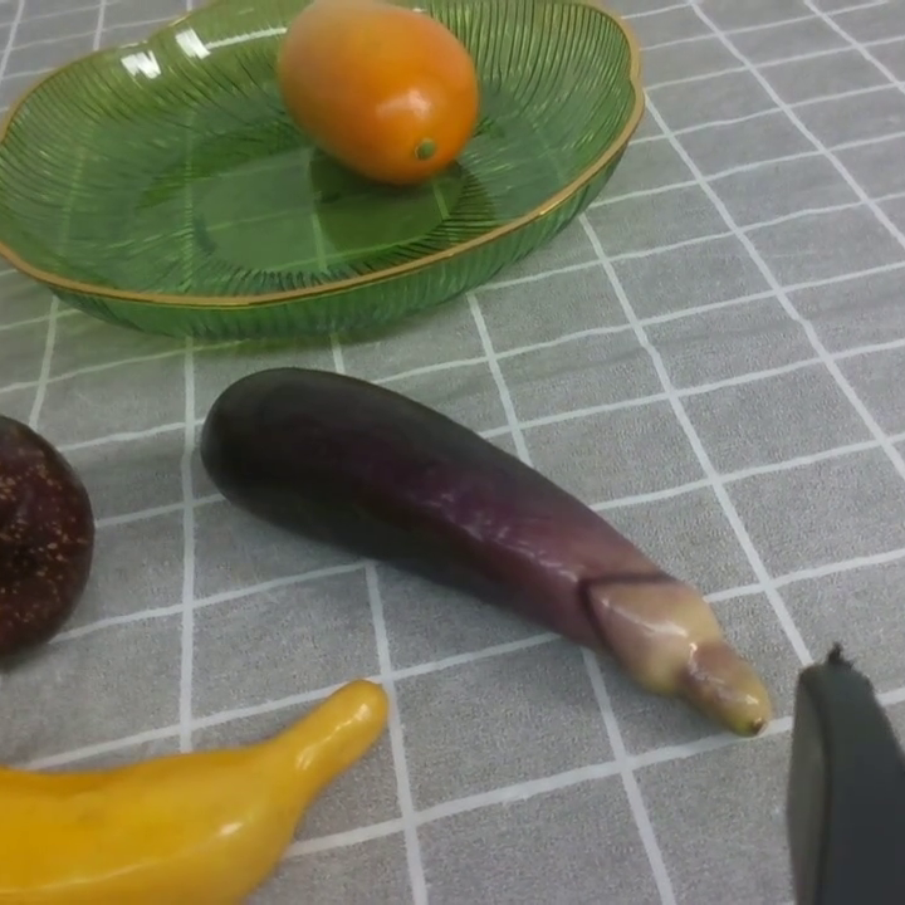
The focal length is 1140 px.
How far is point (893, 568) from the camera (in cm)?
27.7
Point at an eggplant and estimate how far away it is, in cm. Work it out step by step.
Location: (333, 456)
Edge pixels: (474, 597), (532, 469)
Apparent span = √((532 − 474)² + (597 − 469)²) = 141 px
True span ≈ 3.4 cm
Depth = focal length × true span ÷ apparent span = 1140 × 3.4 ÷ 141 = 27.5 cm
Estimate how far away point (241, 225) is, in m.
0.440
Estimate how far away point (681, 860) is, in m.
0.230
